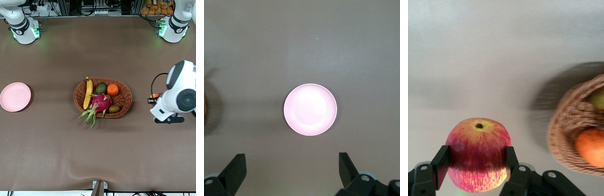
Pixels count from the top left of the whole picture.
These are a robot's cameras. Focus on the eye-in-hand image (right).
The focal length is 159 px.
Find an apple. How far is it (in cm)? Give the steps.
Pixel: (478, 153)
Opposite edges: (450, 155), (504, 155)
Size in pixels = 504 − 450 = 54 px
Real size ≈ 5.0 cm
Depth = focal length × real size / size in pixels = 159 × 5.0 / 54 = 14.7 cm
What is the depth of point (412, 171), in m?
0.12
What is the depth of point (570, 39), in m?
0.28
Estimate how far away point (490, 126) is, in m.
0.16
